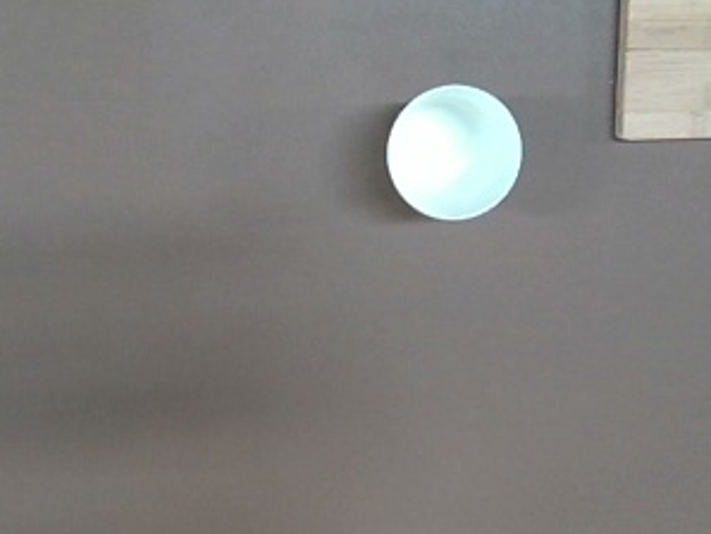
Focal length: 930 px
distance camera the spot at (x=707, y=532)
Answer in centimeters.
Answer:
67.7
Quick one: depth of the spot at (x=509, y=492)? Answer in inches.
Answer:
26.2
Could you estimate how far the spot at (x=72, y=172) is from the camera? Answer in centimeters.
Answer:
61.0
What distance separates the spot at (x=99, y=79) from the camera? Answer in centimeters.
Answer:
60.0
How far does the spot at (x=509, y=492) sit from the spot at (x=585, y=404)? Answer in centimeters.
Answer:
8.4
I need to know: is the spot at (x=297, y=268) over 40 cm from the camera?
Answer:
yes
